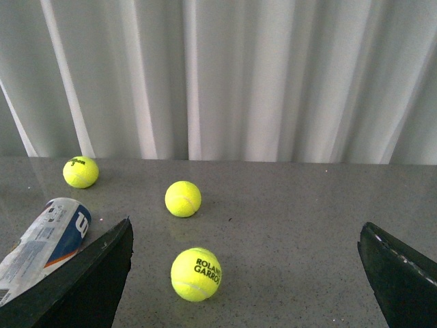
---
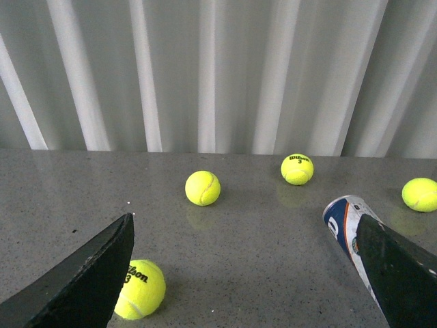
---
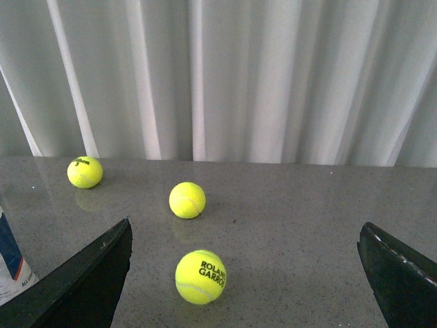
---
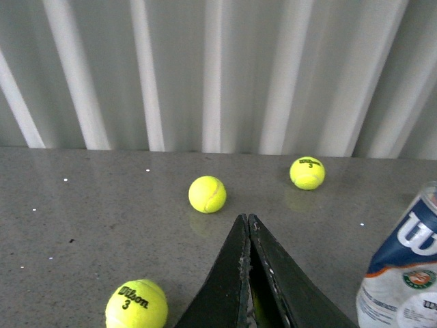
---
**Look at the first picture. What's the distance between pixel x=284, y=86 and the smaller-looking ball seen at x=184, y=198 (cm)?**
34.7

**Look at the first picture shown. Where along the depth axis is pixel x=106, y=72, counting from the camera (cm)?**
63.7

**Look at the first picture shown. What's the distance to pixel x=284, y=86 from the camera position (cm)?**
62.2

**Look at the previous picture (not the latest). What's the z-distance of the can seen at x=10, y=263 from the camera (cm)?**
30.8

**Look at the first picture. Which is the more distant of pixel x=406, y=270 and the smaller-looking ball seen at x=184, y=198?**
smaller-looking ball seen at x=184, y=198

